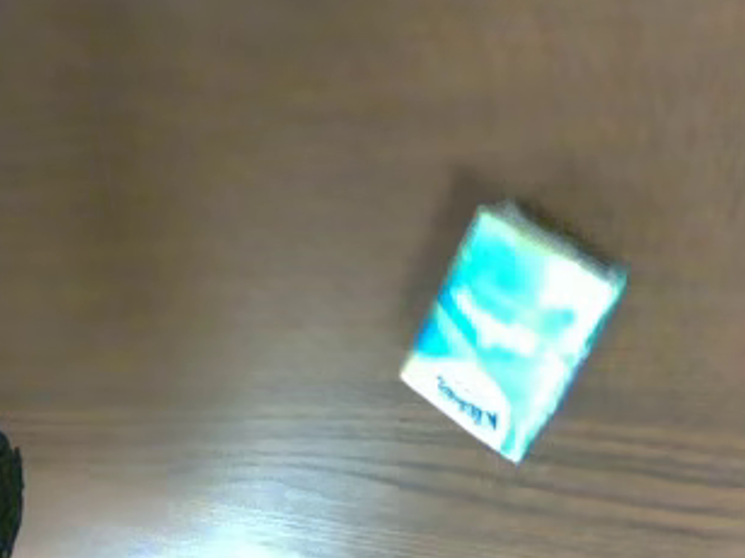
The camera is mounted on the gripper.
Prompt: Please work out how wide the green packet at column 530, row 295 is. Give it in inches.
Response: Roughly 2.1 in

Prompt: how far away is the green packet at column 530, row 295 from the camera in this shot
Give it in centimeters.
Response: Roughly 26.2 cm

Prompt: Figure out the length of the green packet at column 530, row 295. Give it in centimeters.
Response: Roughly 7.5 cm

